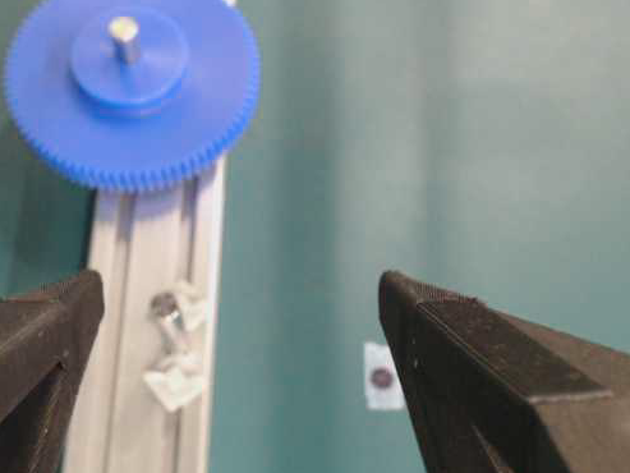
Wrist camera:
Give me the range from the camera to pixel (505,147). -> It's about 43.6 cm away.
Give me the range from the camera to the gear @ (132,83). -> It's about 36.2 cm away.
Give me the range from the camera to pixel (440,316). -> It's about 13.1 cm away.
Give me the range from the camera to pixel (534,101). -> It's about 44.9 cm away.
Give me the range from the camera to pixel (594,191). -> It's about 43.0 cm away.
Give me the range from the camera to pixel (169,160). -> It's about 36.4 cm away.
